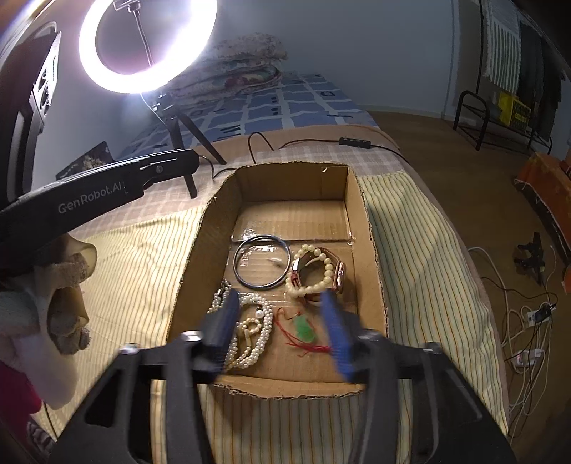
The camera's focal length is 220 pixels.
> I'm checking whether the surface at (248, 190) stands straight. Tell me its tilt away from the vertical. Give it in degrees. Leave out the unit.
7
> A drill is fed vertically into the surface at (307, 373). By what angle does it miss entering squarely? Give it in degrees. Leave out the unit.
3
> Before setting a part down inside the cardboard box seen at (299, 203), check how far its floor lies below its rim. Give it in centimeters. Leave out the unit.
5.5
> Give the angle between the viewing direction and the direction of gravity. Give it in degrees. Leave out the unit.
41
